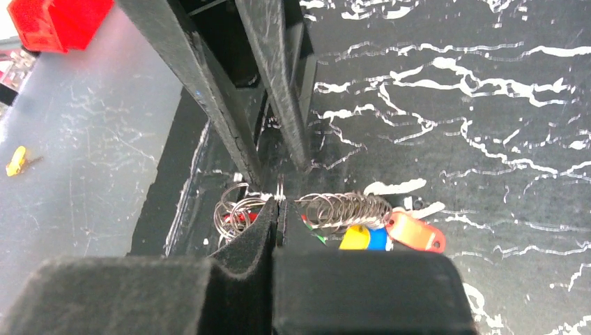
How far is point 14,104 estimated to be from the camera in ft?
1.749

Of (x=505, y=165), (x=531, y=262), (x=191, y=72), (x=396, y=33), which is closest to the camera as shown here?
(x=191, y=72)

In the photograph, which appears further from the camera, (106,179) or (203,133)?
(106,179)

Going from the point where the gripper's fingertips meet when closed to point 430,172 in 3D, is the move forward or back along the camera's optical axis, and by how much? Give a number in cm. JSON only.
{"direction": "forward", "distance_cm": 11.5}

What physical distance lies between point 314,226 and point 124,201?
241 mm

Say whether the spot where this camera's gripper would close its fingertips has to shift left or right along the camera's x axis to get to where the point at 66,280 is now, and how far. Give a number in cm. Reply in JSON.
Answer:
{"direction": "left", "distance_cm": 1.6}

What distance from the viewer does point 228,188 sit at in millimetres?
326

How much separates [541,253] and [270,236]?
0.228 meters

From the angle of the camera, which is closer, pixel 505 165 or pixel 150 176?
pixel 505 165

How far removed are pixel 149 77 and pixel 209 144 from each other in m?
0.172

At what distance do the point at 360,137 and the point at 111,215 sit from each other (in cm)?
30.4

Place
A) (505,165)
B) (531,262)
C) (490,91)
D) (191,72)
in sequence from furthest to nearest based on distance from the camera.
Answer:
(490,91) → (505,165) → (531,262) → (191,72)

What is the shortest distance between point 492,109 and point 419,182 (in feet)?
0.308

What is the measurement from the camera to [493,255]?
0.747ft

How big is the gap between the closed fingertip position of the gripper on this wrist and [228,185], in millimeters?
190

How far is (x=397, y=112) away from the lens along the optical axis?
0.296m

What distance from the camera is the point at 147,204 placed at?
1.139ft

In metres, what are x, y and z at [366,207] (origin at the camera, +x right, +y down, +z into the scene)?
(0.058, 0.030, 0.246)

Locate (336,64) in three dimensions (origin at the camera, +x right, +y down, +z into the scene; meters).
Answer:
(0.045, -0.120, 0.341)

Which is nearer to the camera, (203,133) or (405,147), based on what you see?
(405,147)

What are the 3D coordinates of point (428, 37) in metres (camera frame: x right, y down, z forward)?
(0.140, -0.141, 0.317)

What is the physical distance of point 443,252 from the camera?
9.38 inches

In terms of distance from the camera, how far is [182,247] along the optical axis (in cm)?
31.6

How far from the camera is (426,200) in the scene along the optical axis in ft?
0.843

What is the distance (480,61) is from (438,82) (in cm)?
4.3

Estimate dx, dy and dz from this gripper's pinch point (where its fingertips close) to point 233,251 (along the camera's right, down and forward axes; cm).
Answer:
(-0.9, 0.4, -6.7)

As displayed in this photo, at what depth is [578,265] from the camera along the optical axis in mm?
210
